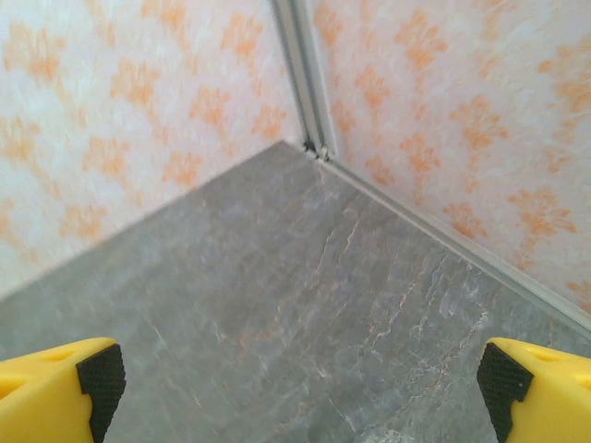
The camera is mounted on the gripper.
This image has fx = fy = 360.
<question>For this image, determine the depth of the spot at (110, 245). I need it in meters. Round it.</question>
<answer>0.47m.</answer>
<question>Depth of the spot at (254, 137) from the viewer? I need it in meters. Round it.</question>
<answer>0.54m.</answer>
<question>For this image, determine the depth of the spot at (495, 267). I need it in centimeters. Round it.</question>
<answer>32cm.</answer>
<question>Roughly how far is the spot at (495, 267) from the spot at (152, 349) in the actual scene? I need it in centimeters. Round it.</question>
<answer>33cm.</answer>
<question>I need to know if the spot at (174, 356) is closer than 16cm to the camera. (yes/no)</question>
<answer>No.</answer>
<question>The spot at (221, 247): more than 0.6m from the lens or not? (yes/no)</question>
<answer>No.</answer>
